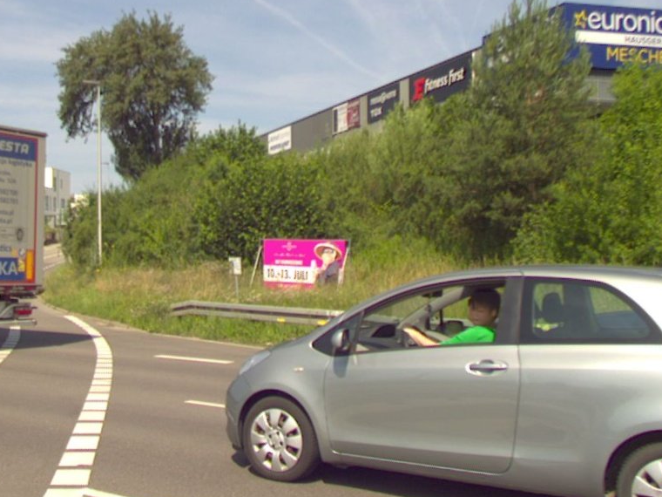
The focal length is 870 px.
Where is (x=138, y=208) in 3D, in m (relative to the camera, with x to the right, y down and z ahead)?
(-8.37, -1.68, 37.02)

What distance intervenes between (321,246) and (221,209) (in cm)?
627

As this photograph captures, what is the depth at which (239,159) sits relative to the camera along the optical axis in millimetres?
38968

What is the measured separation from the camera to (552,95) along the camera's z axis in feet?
87.4

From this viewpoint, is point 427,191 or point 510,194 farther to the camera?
point 427,191

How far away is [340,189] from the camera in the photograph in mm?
32077

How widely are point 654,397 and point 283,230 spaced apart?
2561 centimetres

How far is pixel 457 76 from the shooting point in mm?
53417

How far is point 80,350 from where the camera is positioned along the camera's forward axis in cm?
1583

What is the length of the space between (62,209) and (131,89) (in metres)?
36.6

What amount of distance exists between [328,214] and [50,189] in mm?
17610

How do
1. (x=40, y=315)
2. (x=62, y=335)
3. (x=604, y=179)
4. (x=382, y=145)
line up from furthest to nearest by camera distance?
(x=382, y=145) > (x=604, y=179) > (x=62, y=335) > (x=40, y=315)

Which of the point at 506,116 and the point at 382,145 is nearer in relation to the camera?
the point at 506,116

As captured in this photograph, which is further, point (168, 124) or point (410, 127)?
point (168, 124)

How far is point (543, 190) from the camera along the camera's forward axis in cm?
2753

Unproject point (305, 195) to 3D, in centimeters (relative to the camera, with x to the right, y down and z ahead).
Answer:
(-97, -180, 3062)

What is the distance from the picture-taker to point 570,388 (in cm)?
505

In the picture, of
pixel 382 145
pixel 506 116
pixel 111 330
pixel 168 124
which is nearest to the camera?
pixel 111 330

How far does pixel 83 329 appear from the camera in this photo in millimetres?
21315

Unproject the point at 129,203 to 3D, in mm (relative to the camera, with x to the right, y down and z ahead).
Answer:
(-9057, -1975, 38258)

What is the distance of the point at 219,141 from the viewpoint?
1542 inches

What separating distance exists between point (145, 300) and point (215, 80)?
115ft

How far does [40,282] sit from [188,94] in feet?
131
